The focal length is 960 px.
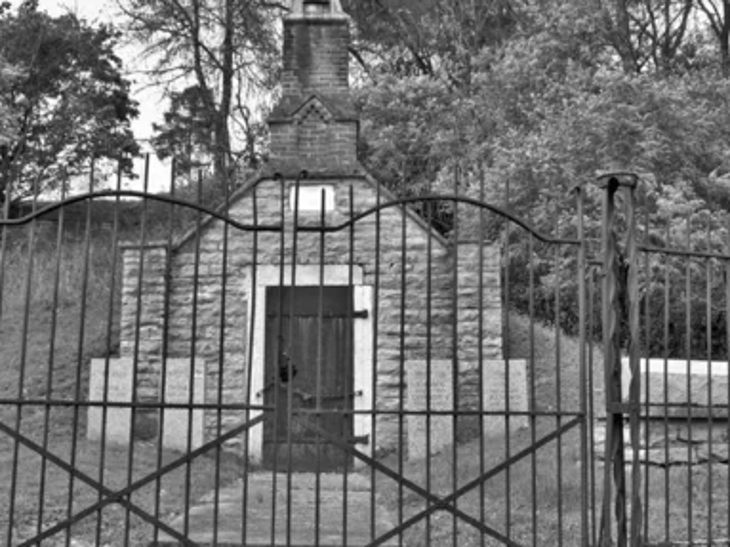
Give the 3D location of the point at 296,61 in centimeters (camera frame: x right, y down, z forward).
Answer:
(-91, -279, 1271)

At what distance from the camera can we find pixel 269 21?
76.9ft

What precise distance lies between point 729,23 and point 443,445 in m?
11.7

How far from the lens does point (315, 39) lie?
503 inches

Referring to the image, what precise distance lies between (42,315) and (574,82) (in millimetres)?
9075

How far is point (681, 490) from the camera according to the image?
769 cm

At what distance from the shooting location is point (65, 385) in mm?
12540

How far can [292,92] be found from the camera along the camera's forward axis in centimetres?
1264

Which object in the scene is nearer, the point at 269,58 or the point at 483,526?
the point at 483,526

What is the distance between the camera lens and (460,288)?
39.2 feet

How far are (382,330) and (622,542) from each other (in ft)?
21.8

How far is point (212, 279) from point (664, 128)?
6.66 metres

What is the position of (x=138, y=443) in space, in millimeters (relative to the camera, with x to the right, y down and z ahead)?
(-2671, 1998, 11218)

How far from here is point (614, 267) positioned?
5.33m

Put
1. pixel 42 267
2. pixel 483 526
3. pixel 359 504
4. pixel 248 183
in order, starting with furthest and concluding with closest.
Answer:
pixel 42 267 → pixel 248 183 → pixel 359 504 → pixel 483 526

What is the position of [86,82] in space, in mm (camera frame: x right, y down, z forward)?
(-7170, -4911, 24626)

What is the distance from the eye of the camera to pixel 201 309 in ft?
39.4

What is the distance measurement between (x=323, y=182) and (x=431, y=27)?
1067 cm

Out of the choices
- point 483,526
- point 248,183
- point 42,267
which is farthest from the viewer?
point 42,267

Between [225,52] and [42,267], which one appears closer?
[42,267]

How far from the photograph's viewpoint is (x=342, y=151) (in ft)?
40.5

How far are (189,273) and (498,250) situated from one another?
3853 millimetres
